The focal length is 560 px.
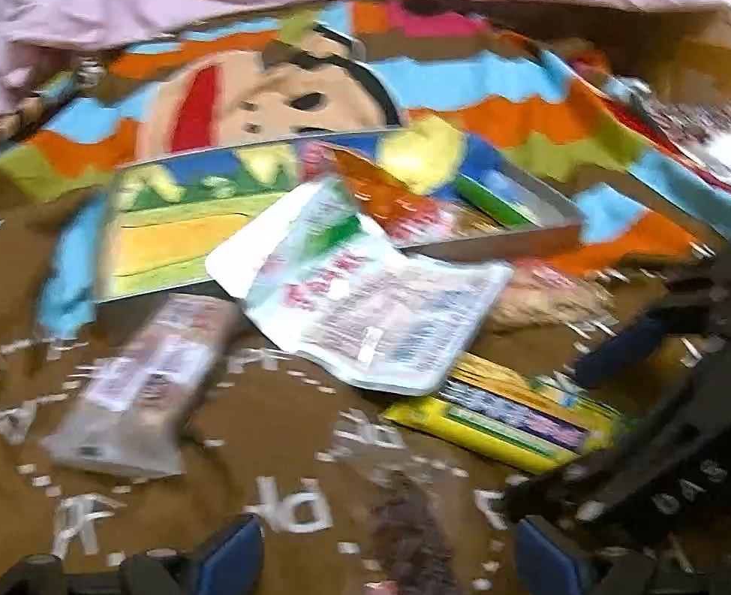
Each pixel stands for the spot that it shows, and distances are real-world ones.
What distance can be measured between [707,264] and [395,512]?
0.562ft

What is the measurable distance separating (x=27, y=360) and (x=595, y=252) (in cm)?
38.5

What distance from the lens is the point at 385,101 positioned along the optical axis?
2.093 ft

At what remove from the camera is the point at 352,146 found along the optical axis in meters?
0.569

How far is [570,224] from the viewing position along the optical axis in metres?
0.396

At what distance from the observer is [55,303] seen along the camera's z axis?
0.317 metres

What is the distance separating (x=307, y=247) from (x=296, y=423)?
12.4 centimetres

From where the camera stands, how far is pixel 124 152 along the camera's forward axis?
55.4 centimetres

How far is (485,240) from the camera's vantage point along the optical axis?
373 millimetres

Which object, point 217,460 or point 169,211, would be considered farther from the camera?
point 169,211

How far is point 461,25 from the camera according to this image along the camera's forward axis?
734 mm

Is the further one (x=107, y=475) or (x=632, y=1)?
(x=632, y=1)

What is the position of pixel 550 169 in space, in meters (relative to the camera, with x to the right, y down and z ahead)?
(0.188, -0.137, 0.545)

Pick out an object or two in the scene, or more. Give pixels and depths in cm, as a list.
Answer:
- yellow packet [504,421]: 23.7 cm

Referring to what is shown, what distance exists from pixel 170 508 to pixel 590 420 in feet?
0.597

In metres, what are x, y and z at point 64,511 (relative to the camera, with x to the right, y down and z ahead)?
(-0.117, 0.077, 0.180)

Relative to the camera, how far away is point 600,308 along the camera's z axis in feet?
1.061

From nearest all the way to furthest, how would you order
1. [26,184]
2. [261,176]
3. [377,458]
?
[377,458] → [26,184] → [261,176]
